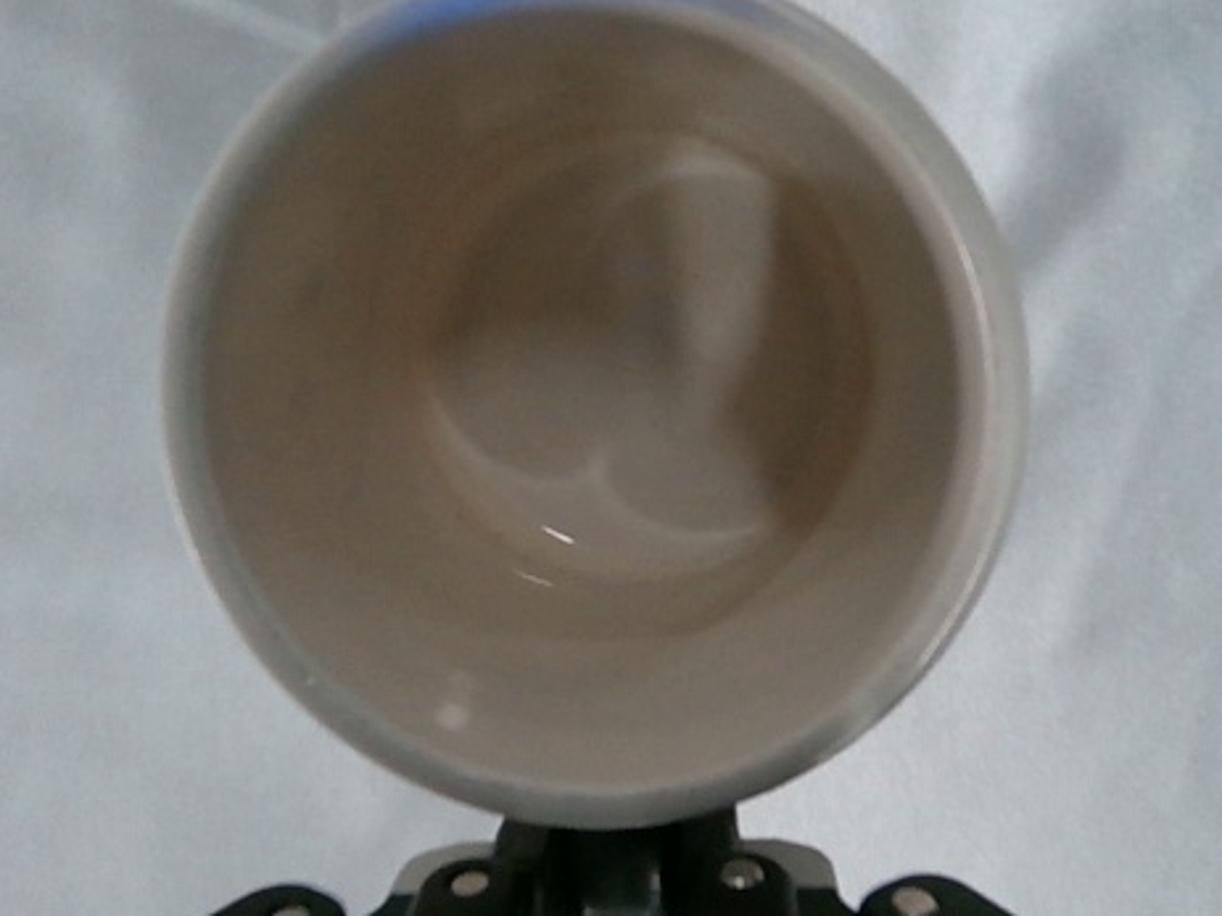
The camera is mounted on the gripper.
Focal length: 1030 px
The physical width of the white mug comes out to 10.7 cm.
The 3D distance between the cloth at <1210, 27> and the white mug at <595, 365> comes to 16.8 cm.
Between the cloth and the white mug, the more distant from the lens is the cloth.
